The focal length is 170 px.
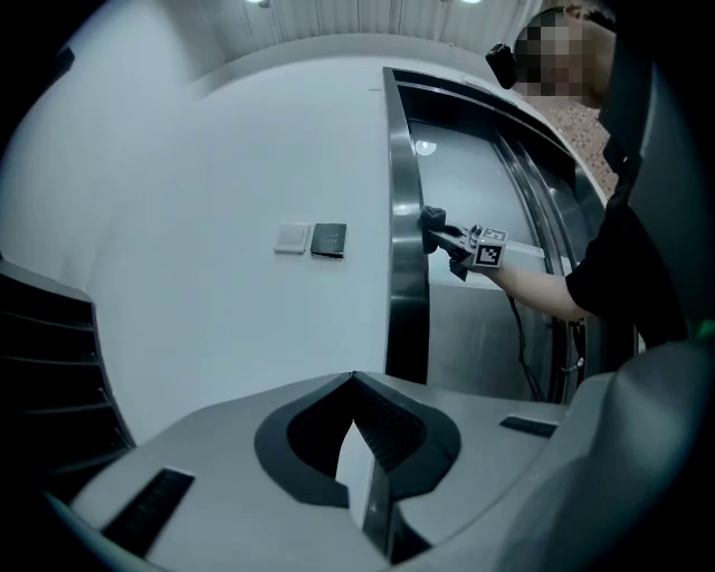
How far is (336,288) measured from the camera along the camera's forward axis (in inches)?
15.40

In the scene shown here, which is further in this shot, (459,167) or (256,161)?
(459,167)

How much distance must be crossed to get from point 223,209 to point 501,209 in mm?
1183

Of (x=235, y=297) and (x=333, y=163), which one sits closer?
(x=235, y=297)

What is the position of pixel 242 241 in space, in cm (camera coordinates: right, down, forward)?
(-33.3, -12.1, 43.1)

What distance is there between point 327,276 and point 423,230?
0.260m

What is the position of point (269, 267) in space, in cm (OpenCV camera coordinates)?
(-22.8, -4.1, 41.0)

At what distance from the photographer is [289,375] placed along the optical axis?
344 millimetres

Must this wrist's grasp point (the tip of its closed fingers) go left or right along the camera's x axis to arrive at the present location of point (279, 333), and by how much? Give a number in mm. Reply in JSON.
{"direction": "left", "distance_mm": 190}

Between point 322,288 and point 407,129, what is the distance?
676 mm

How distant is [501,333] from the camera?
1.692 feet

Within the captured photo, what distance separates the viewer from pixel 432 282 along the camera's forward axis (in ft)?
1.868

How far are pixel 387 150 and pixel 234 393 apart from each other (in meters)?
0.889

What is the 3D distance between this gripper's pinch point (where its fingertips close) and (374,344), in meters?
0.261

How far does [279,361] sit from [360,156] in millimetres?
663

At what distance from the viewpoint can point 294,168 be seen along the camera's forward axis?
49.6 centimetres

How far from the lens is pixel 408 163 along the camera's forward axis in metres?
0.445

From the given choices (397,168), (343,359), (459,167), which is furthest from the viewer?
(459,167)

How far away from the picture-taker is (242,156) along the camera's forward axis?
0.523 m

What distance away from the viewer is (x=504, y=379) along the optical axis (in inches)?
18.54

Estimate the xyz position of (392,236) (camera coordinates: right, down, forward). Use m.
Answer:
(0.084, -0.112, 0.389)

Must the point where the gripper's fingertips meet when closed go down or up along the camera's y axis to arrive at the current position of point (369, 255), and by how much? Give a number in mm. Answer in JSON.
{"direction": "up", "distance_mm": 122}

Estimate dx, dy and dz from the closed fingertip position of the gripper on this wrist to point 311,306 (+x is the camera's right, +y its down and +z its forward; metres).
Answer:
(-0.115, 0.001, 0.273)

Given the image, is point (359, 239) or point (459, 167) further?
point (459, 167)

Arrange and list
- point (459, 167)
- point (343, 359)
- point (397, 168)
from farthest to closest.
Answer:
point (459, 167) > point (397, 168) > point (343, 359)

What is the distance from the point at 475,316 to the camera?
21.08 inches

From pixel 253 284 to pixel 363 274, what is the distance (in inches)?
11.33
